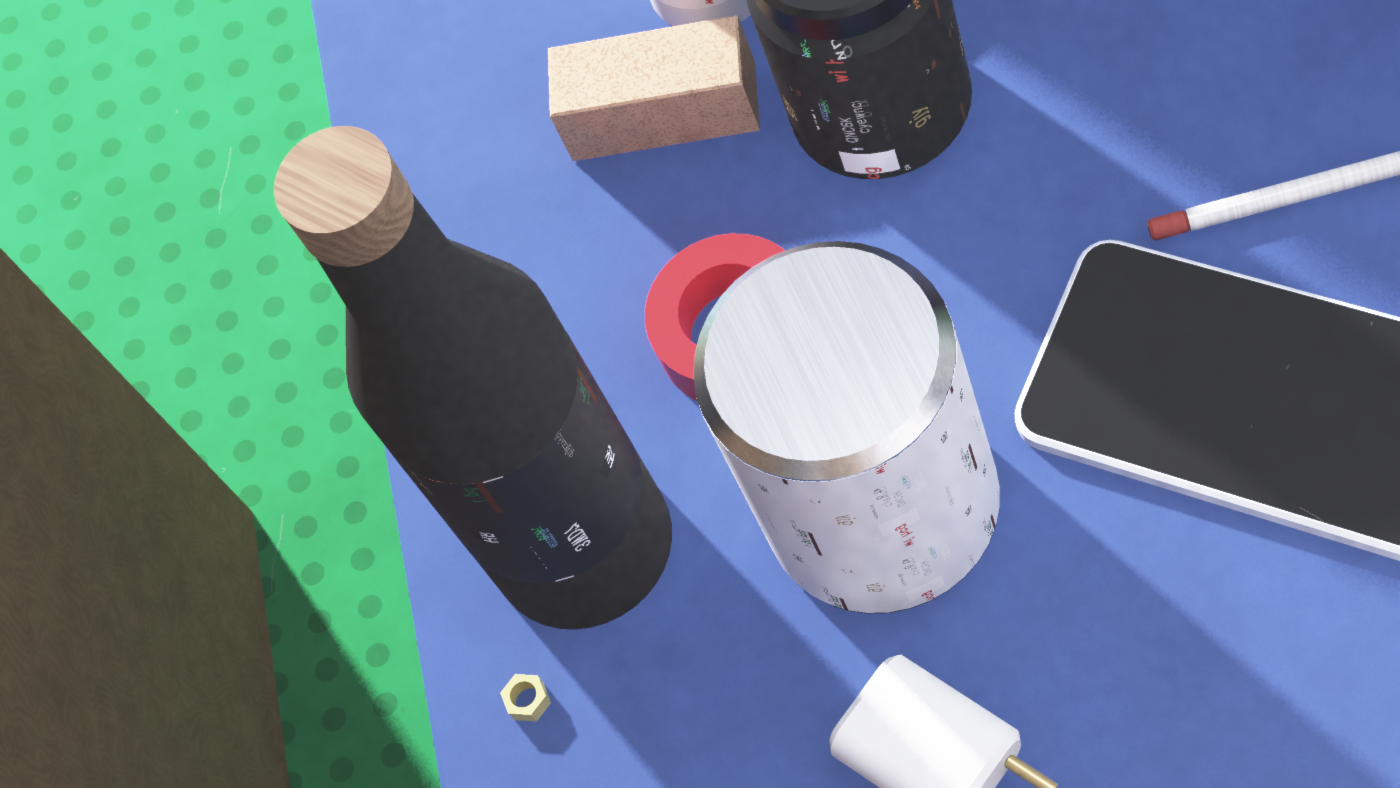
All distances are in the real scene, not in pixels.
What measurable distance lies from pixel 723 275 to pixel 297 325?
0.811 m

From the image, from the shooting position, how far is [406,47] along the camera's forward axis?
0.928 meters

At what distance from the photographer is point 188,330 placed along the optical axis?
1.629 metres

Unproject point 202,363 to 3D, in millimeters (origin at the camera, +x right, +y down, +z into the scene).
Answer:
(-312, -19, 1616)

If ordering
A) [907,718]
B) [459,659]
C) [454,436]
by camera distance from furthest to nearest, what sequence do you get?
[459,659] > [907,718] > [454,436]

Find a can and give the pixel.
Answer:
(850,424)

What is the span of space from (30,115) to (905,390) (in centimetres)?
116.5

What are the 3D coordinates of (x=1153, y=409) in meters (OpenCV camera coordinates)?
(0.140, 0.005, 0.793)

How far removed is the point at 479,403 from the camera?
0.683 metres

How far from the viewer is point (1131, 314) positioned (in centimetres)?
80.9

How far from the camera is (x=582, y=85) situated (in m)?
0.866

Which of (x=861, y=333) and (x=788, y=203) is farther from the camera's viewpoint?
(x=788, y=203)

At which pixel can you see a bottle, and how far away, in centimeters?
(478,392), 68.1 centimeters

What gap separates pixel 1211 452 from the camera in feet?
2.568

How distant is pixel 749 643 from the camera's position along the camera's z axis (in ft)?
2.618

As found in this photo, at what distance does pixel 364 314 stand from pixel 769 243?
0.212 meters

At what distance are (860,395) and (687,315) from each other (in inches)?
5.98

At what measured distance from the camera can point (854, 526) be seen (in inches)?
28.65

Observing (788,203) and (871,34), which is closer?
(871,34)
